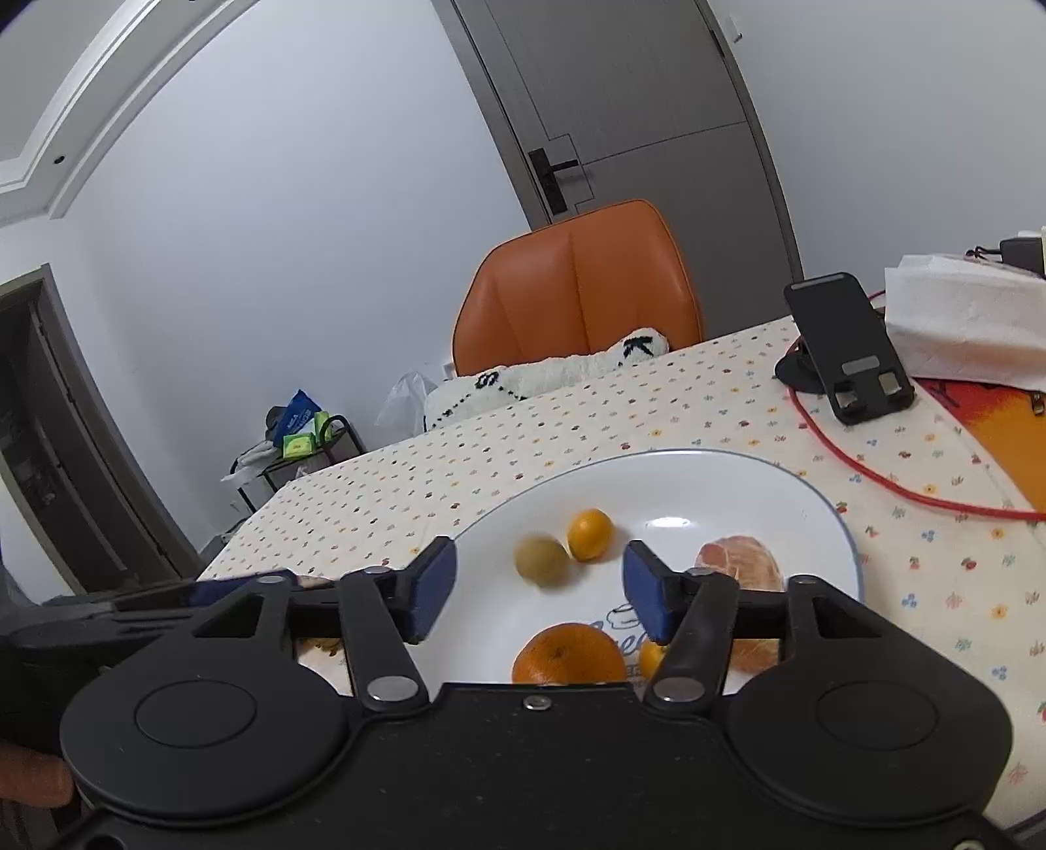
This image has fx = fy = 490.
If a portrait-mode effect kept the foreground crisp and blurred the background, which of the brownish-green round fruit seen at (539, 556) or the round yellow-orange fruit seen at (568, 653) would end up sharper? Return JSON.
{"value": "the round yellow-orange fruit"}

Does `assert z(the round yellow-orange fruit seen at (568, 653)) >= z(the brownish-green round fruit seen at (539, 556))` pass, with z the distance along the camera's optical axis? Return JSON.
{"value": "no"}

